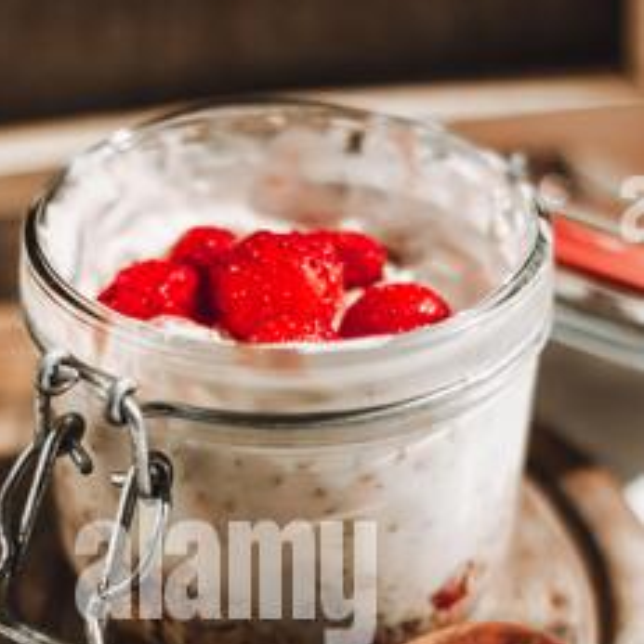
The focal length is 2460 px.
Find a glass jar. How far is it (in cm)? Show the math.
Position in the image: (319, 402)
Endpoints: (218, 107), (386, 642)
Size in the image = sqrt((386 - 218)^2 + (642 - 107)^2) = 561 px
Actual size: about 10.1 cm
Depth = focal length * actual size / size in the image = 2460 * 10.1 / 561 = 44.3 cm
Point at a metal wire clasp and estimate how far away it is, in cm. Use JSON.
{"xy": [34, 492], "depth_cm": 42.6}
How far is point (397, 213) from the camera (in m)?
0.483
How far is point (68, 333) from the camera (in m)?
0.433
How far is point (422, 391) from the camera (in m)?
0.425
